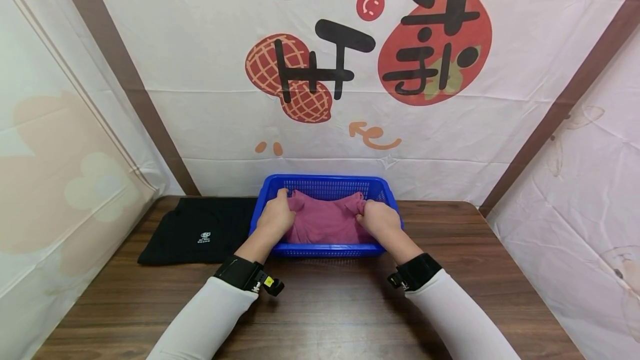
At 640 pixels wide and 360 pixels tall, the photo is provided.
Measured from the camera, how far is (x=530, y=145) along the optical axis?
0.657 metres

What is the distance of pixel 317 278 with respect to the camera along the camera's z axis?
558 mm

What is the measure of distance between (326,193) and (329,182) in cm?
4.1

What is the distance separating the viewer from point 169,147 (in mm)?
600

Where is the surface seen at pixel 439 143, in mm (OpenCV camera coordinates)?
(294, -109, 654)

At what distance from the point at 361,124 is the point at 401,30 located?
0.743ft

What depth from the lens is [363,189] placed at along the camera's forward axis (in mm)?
729

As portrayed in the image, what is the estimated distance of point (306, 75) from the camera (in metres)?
0.507

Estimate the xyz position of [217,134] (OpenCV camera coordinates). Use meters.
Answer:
(-0.271, -0.117, 0.570)

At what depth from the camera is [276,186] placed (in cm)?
66.9

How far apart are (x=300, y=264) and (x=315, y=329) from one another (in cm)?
15.5

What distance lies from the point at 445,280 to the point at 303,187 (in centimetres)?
43.4

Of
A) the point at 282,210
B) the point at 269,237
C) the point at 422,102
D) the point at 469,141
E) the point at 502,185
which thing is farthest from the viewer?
the point at 502,185

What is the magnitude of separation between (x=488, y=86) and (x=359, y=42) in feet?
1.063

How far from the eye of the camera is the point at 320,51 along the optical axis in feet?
1.561

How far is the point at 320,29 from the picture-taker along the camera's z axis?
0.448 metres

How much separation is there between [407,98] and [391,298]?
0.504 metres

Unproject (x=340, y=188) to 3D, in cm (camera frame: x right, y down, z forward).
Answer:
(2.7, 3.0, 73.0)

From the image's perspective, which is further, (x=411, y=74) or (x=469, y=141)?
(x=469, y=141)

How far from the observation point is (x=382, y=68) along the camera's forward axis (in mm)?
512

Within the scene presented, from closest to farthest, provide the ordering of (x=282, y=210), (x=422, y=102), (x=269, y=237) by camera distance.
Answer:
1. (x=269, y=237)
2. (x=282, y=210)
3. (x=422, y=102)

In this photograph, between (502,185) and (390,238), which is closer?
(390,238)

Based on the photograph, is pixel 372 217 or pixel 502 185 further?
pixel 502 185
